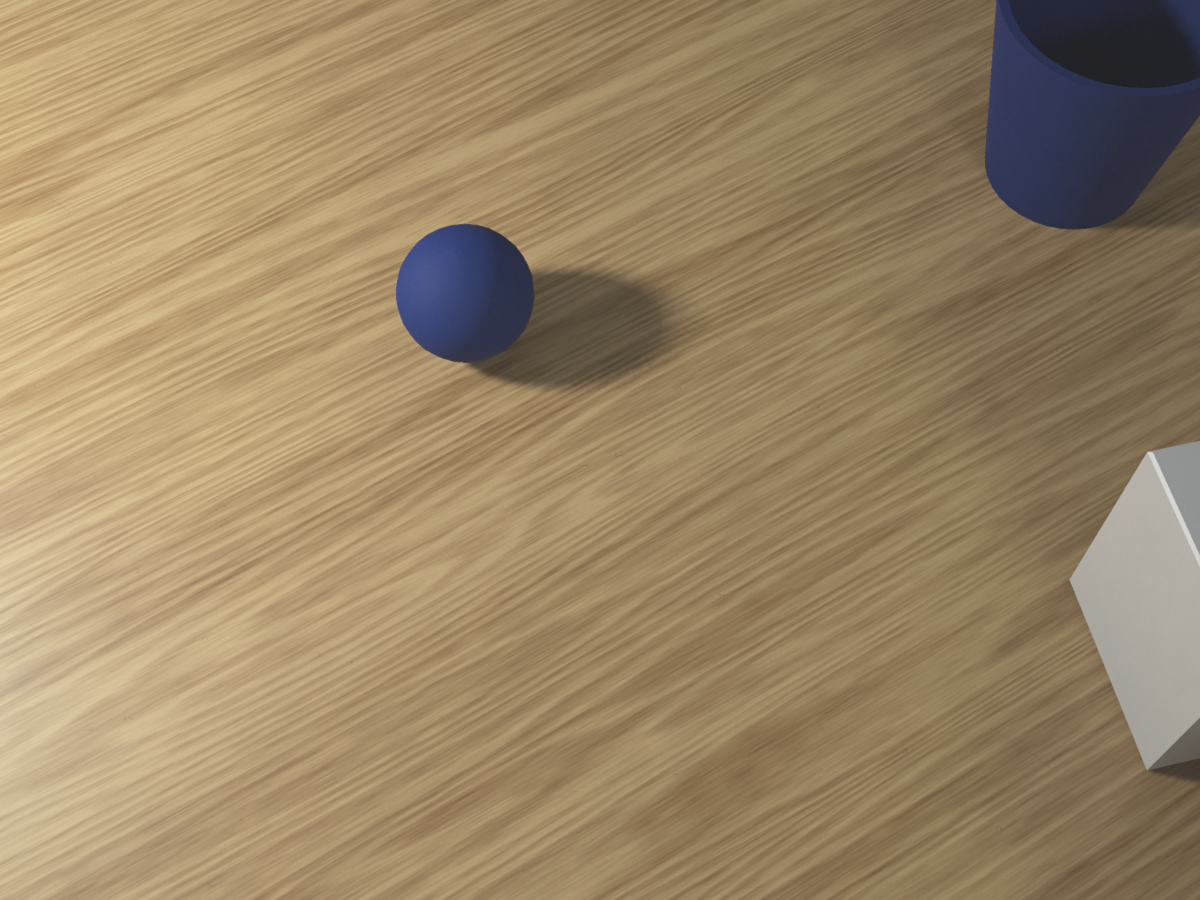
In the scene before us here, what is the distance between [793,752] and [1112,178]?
0.674ft

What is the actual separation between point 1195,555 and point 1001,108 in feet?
0.575

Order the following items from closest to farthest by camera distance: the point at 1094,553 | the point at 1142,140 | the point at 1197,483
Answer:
the point at 1197,483
the point at 1094,553
the point at 1142,140

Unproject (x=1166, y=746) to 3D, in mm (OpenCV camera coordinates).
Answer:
(148, 78, 392)

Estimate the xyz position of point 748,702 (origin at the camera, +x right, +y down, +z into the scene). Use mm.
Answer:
(42, 71, 421)

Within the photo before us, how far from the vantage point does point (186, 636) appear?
43.6 centimetres

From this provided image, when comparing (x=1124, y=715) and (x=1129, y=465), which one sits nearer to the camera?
(x=1124, y=715)

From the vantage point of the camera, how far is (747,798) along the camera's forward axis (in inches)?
16.08

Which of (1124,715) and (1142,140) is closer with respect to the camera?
(1124,715)

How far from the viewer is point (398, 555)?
44.6 centimetres

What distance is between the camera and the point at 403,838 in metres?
0.406

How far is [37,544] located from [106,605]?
0.031 metres

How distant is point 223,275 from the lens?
1.632 ft

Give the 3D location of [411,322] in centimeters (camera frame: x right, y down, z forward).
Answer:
(-5.7, -3.9, 45.4)

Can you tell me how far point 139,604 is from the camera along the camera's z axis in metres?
0.441

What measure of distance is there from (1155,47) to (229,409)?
0.319 m

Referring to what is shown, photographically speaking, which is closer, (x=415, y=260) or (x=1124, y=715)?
(x=1124, y=715)

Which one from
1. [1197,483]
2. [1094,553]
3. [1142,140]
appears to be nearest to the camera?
[1197,483]

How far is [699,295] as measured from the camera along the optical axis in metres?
0.488

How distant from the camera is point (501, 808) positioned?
409mm

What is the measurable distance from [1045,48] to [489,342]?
0.693 ft

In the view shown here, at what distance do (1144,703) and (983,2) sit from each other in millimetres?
274

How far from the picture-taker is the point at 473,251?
1.467ft
